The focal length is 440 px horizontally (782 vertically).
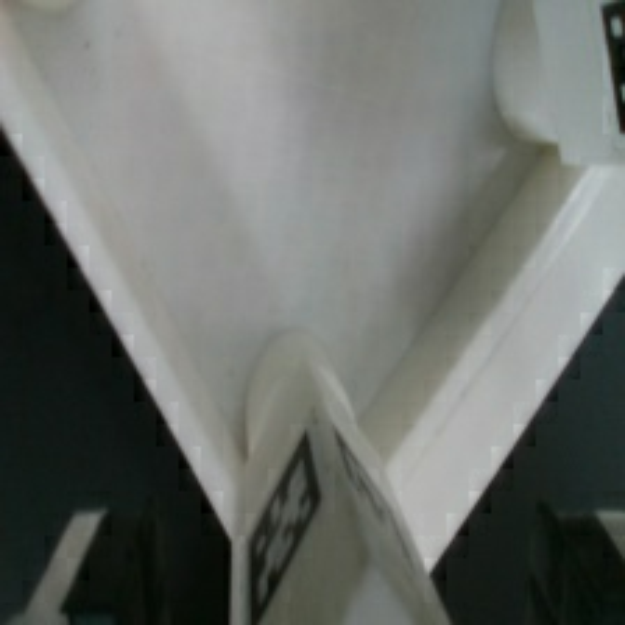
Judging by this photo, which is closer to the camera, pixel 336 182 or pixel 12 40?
pixel 12 40

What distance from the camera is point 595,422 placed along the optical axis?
19.0 centimetres

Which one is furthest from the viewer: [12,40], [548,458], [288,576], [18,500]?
[548,458]

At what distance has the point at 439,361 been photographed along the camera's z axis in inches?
5.86

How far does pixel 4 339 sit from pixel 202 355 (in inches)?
2.34

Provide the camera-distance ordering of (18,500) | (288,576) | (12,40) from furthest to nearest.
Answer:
(18,500) > (12,40) > (288,576)

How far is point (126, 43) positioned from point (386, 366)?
0.348ft

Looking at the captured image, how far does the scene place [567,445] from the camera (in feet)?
0.616

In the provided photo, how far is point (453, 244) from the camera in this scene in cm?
16.5

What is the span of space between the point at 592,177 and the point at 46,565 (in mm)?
194

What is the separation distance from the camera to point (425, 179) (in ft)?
0.526

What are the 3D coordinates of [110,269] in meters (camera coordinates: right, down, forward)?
(-0.054, -0.006, 0.115)

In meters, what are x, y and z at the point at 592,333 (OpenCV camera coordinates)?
(0.115, 0.006, 0.184)

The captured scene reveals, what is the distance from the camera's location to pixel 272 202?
5.86 inches

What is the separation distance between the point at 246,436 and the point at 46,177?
0.074m

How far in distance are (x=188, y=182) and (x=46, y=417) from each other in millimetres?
62

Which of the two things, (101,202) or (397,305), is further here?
(397,305)

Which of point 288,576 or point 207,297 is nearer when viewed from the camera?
point 288,576

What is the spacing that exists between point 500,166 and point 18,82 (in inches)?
6.06

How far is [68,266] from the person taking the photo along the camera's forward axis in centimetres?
13.8

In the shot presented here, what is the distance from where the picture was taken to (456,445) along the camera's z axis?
0.144 meters

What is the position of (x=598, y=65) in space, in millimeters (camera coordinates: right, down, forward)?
(76, -37, 119)

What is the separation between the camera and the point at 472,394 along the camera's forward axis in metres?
0.143
